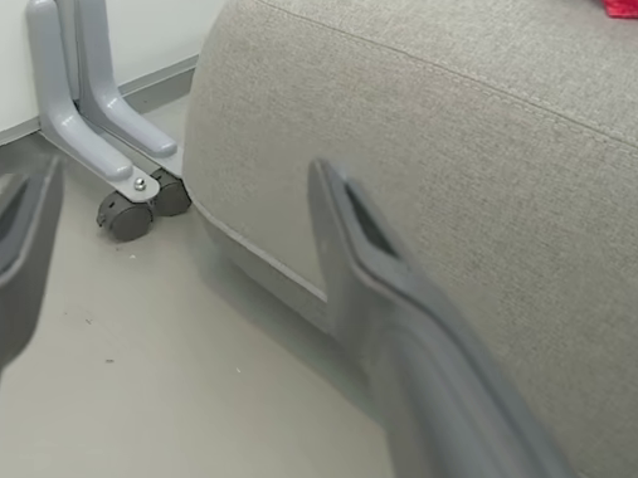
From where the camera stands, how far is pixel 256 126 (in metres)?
0.491

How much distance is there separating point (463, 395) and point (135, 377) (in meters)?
0.546

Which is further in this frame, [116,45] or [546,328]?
[116,45]

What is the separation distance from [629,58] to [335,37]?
0.179 m

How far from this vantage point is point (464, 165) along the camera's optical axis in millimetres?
411

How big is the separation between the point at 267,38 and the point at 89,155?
31.9 cm

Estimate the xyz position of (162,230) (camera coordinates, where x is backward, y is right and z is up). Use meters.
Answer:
(-0.717, -0.181, 0.008)

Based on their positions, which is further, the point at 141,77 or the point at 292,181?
the point at 141,77

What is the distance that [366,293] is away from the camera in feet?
0.285

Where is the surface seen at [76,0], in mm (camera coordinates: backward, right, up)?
(-657, -280, 281)

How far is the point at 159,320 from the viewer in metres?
0.625

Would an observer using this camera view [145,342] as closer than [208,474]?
No

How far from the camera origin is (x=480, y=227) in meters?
0.418

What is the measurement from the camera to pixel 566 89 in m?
0.397

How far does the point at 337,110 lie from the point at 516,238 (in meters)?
0.139

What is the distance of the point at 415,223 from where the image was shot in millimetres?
442

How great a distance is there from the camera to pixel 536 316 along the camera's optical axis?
0.424 m
